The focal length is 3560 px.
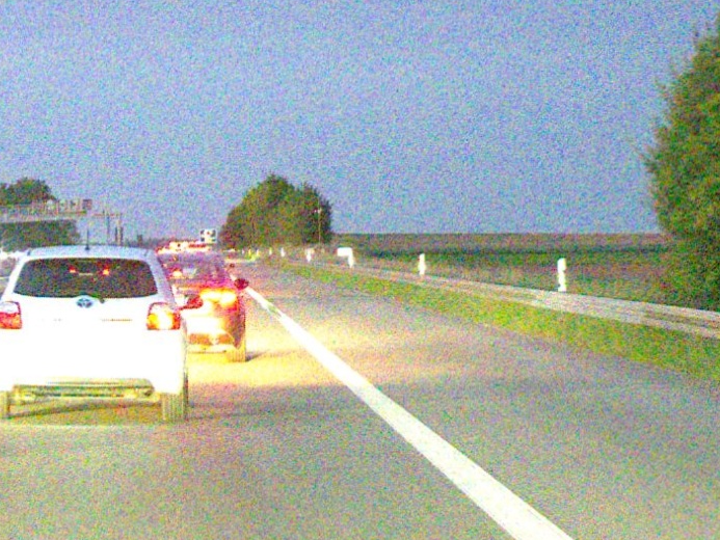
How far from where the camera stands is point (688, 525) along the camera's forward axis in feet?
63.5

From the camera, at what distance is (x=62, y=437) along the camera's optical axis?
28195mm

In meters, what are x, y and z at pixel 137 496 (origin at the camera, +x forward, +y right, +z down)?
(21.64, -1.36, 1.37)

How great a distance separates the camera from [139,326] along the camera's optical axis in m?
28.8

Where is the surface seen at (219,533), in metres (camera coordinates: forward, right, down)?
(18.98, -0.75, 1.40)

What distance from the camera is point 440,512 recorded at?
20318 millimetres

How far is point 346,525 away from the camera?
19.3m

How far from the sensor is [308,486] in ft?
74.6

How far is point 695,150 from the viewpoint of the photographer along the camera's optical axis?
62.4 metres

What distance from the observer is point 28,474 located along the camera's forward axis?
78.9 feet

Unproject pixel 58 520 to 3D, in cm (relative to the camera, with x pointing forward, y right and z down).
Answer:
(1980, -168, 139)

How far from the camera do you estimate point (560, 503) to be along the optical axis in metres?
21.2
